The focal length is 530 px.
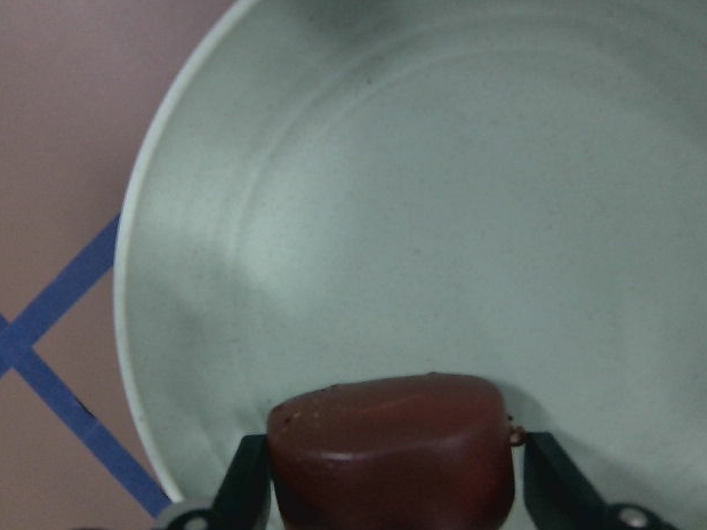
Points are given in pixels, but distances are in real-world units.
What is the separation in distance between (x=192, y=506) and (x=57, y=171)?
10.3 cm

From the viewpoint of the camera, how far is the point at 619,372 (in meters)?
0.145

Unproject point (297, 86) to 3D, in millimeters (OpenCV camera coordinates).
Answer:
(-15, -46, 137)

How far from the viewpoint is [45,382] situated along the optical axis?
0.167 meters

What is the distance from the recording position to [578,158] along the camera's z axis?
13.8cm

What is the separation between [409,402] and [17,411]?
12.8 cm

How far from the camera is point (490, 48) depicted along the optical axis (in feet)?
0.443

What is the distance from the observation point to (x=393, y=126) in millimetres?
141

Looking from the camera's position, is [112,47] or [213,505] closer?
[213,505]

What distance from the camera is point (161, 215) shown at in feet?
0.437

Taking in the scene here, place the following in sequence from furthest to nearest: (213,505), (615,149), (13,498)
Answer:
(13,498) → (615,149) → (213,505)

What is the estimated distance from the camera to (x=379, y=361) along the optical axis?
15.2cm

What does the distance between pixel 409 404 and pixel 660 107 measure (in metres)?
0.098

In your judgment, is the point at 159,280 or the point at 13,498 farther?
the point at 13,498

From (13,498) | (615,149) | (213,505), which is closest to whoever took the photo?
(213,505)

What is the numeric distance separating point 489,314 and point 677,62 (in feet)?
0.257

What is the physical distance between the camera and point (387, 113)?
0.141m

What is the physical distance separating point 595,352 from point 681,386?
2.5 centimetres

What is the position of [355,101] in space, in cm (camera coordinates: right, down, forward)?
(0.1, -4.4, 14.0)

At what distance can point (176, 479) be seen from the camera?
13.9 centimetres

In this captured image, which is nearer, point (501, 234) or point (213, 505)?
point (213, 505)

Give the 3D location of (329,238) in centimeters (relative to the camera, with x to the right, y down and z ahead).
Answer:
(-0.7, -0.8, 14.8)

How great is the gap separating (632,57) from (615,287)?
5.9 cm
